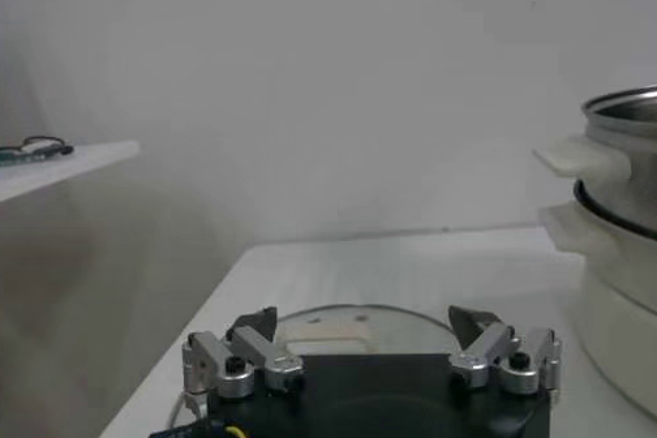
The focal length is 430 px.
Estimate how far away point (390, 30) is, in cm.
61.9
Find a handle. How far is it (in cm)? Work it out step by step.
Location: (579, 159)
Edge pixels: (546, 148), (629, 175)
Apparent size = sqrt((629 - 546)^2 + (175 - 148)^2) = 87 px
Physical size: about 6.6 cm
Distance = focal length * physical size / apparent size = 430 * 6.6 / 87 = 32.6 cm
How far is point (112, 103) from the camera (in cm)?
70.7
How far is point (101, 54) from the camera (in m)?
0.68
